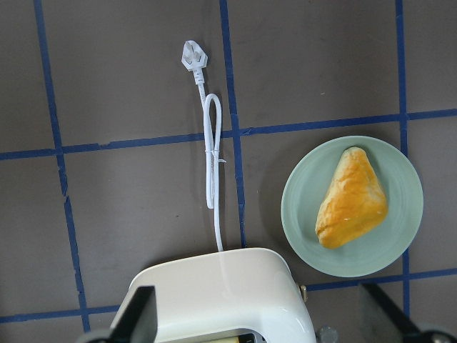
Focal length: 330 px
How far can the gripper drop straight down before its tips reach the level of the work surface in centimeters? 31
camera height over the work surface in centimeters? 46
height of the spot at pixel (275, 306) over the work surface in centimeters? 15
